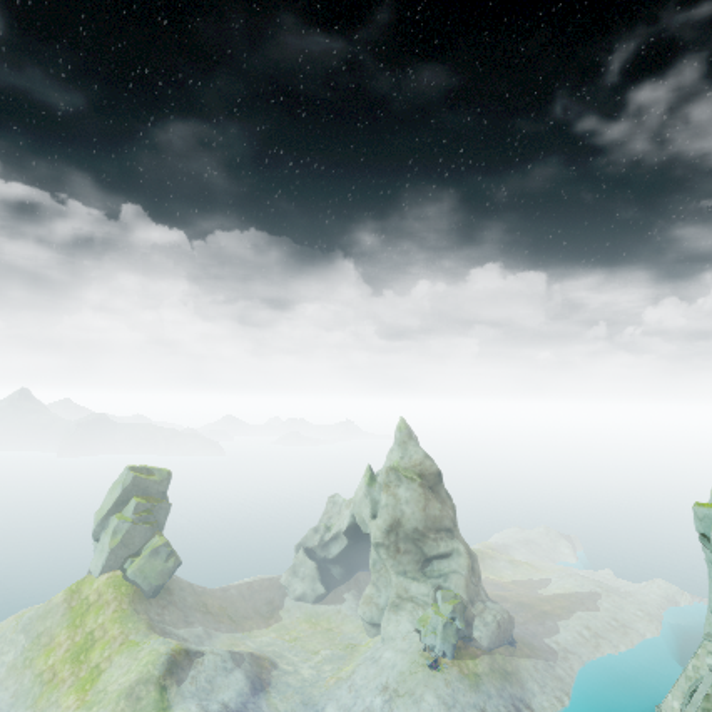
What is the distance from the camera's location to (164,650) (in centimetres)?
5922

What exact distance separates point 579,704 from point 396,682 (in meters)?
24.0

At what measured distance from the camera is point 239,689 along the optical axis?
190ft

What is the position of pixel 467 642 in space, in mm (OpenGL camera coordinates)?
(13872, -35618, -62811)

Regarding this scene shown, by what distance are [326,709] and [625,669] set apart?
4422cm

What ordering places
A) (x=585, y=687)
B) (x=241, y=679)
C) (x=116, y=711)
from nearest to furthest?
1. (x=116, y=711)
2. (x=241, y=679)
3. (x=585, y=687)

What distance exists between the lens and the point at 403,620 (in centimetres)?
6495

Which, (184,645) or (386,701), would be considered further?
(184,645)

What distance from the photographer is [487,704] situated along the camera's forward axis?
55606 millimetres

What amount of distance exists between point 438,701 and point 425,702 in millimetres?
1482

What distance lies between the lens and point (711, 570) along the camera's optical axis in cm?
3241

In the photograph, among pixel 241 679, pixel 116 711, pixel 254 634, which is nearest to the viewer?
pixel 116 711

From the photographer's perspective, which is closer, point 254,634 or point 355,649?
point 355,649

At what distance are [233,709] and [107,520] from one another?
1326 inches

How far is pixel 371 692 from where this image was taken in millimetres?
57041

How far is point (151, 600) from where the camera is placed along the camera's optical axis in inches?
2820

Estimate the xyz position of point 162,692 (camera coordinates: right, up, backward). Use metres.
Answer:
(-19.91, -35.41, -55.06)

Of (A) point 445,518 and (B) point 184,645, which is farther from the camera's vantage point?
(A) point 445,518

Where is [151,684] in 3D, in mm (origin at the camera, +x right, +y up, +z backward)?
(-21264, -34775, -55581)

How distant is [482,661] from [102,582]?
4991 centimetres

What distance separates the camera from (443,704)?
54.3 m

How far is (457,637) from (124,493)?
5009 cm

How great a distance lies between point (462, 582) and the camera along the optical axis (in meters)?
68.6
